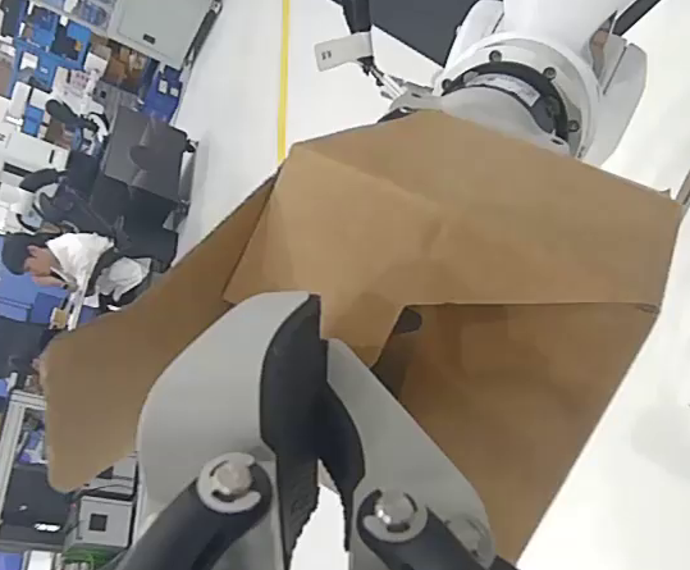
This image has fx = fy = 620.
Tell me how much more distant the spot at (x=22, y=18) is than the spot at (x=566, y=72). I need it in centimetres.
Something like 576.6 cm.
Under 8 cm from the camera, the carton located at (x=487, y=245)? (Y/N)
N
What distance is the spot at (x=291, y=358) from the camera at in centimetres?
The spot at (x=291, y=358) sits about 11.1 cm away.
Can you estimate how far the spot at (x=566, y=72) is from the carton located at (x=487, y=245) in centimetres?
That's roughly 18.2 cm.
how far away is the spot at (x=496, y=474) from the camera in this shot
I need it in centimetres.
Approximately 14.6 cm.
